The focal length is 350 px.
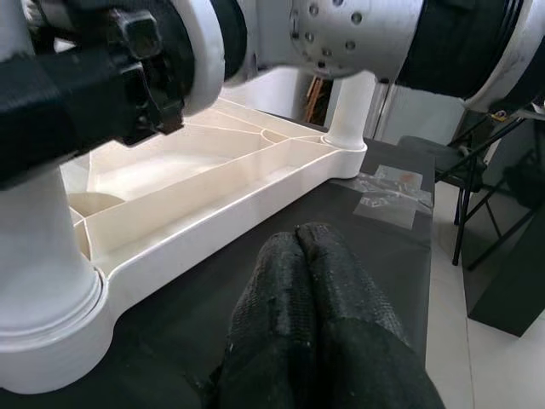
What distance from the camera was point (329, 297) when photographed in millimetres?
65

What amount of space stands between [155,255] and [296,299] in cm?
18.2

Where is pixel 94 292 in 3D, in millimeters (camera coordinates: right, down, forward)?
(-98, 48, 187)

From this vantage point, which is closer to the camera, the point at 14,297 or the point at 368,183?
the point at 14,297

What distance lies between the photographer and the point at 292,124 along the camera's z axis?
1.582 feet

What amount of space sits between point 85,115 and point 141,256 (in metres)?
0.124

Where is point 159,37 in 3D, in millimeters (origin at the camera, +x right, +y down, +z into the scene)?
(-38, -55, 115)

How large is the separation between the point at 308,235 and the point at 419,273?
261mm

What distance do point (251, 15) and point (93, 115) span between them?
7.9 centimetres

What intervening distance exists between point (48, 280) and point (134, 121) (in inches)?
3.88

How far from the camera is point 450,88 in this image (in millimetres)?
157

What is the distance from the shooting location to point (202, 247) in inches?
10.64

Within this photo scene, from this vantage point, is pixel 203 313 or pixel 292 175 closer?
pixel 203 313

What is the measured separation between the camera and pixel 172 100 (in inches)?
5.00

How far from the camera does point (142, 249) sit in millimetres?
276

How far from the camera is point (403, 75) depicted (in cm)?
16.2

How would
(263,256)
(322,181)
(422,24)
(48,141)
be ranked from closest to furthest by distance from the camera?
(263,256)
(48,141)
(422,24)
(322,181)

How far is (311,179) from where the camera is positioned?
1.307ft

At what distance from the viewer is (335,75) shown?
0.173m

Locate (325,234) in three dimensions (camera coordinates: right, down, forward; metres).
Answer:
(0.013, 0.008, 0.085)

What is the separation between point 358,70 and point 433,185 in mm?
370

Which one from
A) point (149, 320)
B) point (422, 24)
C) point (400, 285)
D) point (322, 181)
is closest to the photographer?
point (422, 24)
